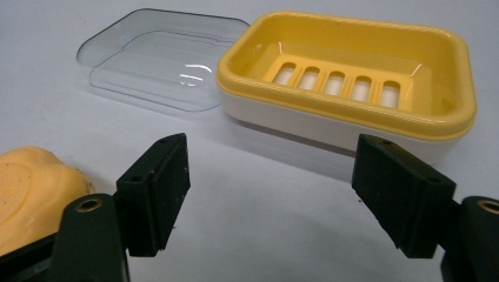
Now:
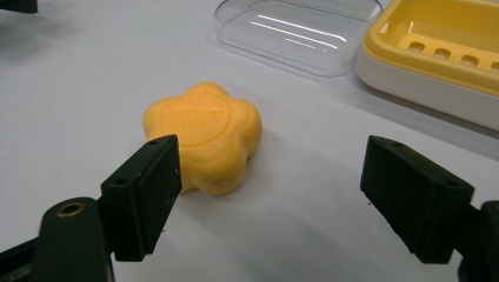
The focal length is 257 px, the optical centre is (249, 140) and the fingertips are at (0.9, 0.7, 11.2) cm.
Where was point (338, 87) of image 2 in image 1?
[208, 122]
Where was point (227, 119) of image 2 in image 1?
[23, 197]
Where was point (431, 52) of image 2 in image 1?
[300, 72]
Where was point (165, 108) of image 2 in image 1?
out of view
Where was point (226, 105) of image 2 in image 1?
[27, 177]
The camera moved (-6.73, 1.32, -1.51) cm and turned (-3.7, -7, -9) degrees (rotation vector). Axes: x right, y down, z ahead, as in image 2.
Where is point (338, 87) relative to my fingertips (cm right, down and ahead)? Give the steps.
Match in image 1: (208, 122)
Lens distortion: small
Without the rotation = (208, 122) rotated by (3.7, 7, 9) degrees = (244, 102)
Disparity in x = 244 - 338 = -94 px
Pixels from centre = 244 - 249 = -5 px
Depth = (focal length × move right - pixels from centre × move ahead) / disparity = (257 × (-6.73) - (-5) × (-1.51)) / (-94) = (-1729.61 - 7.55) / (-94) = -1737.16 / (-94) = 18.5 cm
Right of the camera = (x - centre x) × depth / focal length = (338 - 249) × 18.5 / 257 = 6.4 cm
Down from the camera = (y - centre y) × depth / focal length = (87 - 140) × 18.5 / 257 = -3.8 cm
From the fingertips = (right, down, depth) - fingertips = (6.4, -3.8, 18.5) - (0.9, 0.7, 11.2) = (5.5, -4.5, 7.3) cm
Between the fingers? no
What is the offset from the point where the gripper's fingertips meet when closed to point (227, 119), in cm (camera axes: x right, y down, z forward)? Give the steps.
Match in image 1: (23, 197)
Lens distortion: small
Without the rotation = (23, 197) rotated by (3.7, 7, 9) degrees = (71, 145)
Disparity in x = 71 - 227 = -156 px
Pixels from centre = 71 - 249 = -178 px
Depth = (focal length × move right - pixels from centre × move ahead) / disparity = (257 × (-6.73) - (-178) × (-1.51)) / (-156) = (-1729.61 - 268.78) / (-156) = -1998.39 / (-156) = 12.8 cm
Right of the camera = (x - centre x) × depth / focal length = (227 - 249) × 12.8 / 257 = -1.1 cm
Down from the camera = (y - centre y) × depth / focal length = (119 - 140) × 12.8 / 257 = -1.0 cm
From the fingertips = (right, down, depth) - fingertips = (-1.1, -1.0, 12.8) - (0.9, 0.7, 11.2) = (-2.0, -1.7, 1.6) cm
Between the fingers? no
